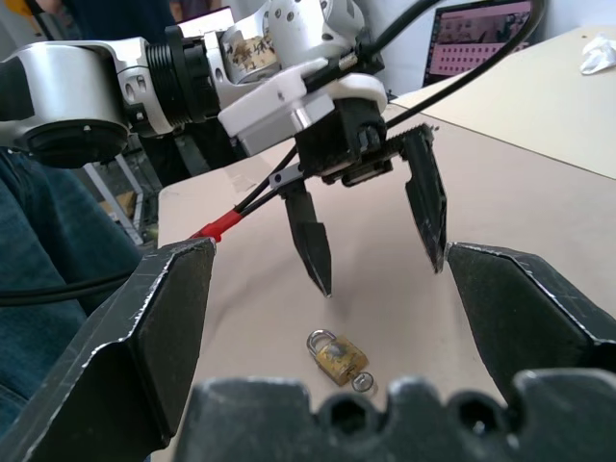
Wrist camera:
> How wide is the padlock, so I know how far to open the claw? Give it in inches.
0.9 inches.
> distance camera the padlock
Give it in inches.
8.5 inches.
